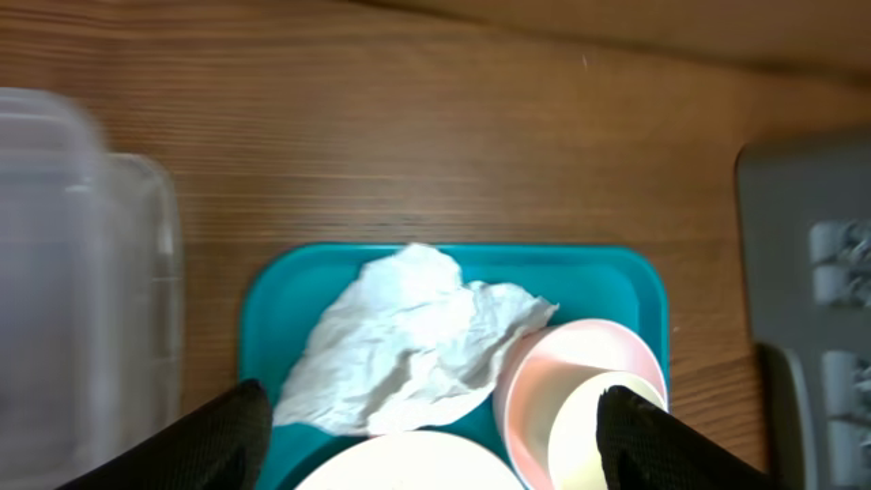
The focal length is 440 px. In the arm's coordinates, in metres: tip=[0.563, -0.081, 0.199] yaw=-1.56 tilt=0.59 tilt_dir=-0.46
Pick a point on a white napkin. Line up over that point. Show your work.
White napkin: at (415, 334)
Going straight down, the gripper lands at: (348, 318)
Gap right in the picture ~ 0.040 m
Gap up in the picture ~ -0.009 m
Picture right, in the arm's axes = (cos(yaw), sin(yaw)) = (cos(-1.56), sin(-1.56)) = (0.011, -1.000)
Picture up, in the arm's axes = (-sin(yaw), cos(yaw)) = (1.000, 0.011)
Move = gap right * picture right + gap up * picture up = 0.040 * (0.011, -1.000) + (-0.009) * (1.000, 0.011) = (-0.009, -0.040) m
Target = tip + move = (0.563, -0.081) + (-0.009, -0.040) = (0.554, -0.121) m
Length of the move = sqrt((-0.009)**2 + (-0.040)**2) = 0.041 m
Lined up before moving (within 0.02 m)? 0.041 >= 0.02, so no
